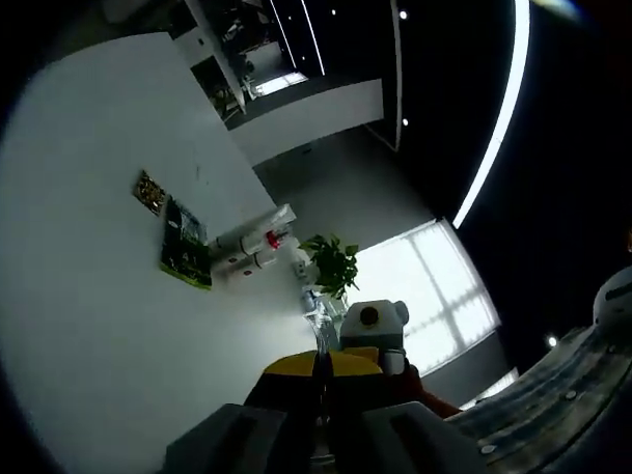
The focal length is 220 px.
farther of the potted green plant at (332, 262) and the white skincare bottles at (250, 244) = the potted green plant
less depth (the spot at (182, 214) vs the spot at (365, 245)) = the spot at (182, 214)
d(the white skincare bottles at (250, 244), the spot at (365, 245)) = 246.4 centimeters
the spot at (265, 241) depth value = 42.0 centimeters
